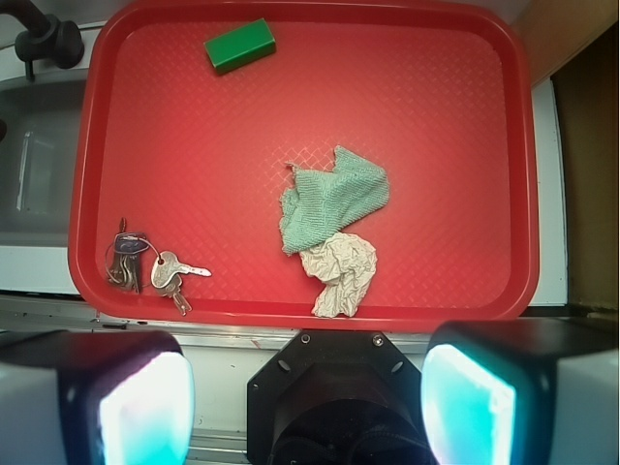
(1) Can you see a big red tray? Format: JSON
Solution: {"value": true}
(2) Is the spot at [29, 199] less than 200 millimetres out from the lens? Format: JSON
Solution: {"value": false}
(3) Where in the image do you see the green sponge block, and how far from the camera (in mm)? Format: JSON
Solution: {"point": [239, 45], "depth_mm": 303}
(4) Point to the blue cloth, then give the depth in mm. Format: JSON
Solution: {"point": [334, 205], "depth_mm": 284}
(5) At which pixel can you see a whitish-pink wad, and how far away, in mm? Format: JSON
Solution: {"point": [338, 270], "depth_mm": 277}
